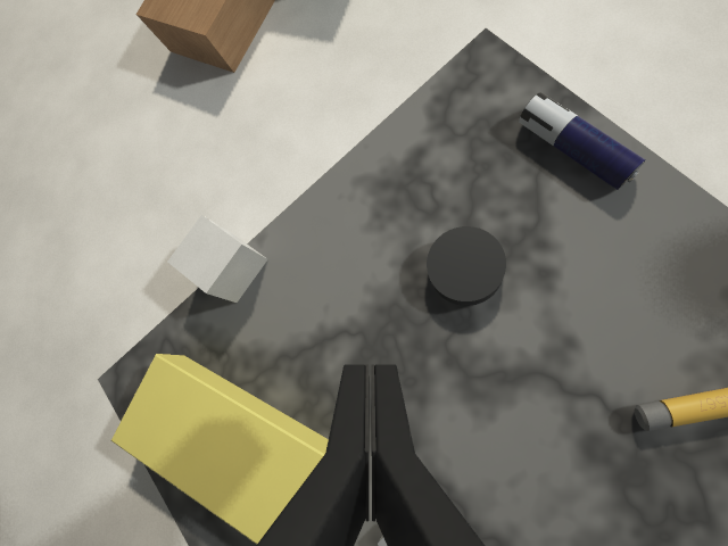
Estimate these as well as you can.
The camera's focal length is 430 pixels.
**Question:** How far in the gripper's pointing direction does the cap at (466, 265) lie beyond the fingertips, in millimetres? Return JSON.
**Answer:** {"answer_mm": 73}

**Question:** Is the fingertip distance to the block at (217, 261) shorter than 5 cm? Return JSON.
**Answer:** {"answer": false}

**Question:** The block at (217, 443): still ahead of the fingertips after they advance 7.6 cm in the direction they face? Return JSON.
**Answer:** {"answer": false}

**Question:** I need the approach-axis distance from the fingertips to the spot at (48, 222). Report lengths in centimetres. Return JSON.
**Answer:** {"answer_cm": 14.6}

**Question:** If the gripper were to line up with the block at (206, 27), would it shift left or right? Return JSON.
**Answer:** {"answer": "left"}

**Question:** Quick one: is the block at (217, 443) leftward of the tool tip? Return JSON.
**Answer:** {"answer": true}

